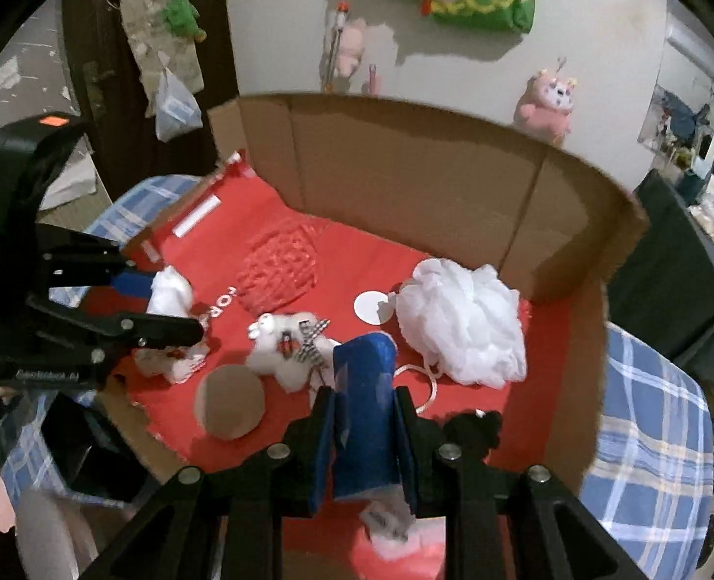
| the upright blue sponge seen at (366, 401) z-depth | 0.11 m |
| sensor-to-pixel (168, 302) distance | 0.15 m |
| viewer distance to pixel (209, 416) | 0.17 m |
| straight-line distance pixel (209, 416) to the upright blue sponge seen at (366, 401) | 0.13 m |
